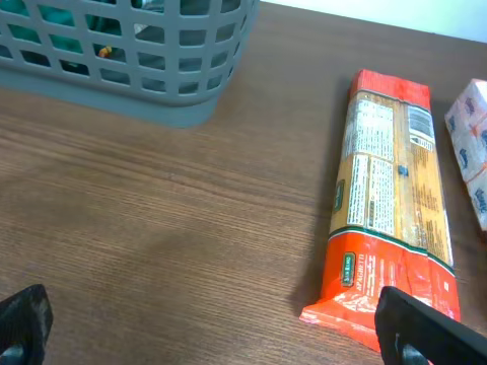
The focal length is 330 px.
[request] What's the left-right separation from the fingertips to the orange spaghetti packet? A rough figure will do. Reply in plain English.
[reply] The lateral shift required before the jaws line up with the orange spaghetti packet is 114 millimeters to the right.
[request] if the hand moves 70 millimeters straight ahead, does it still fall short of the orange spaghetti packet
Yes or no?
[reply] yes
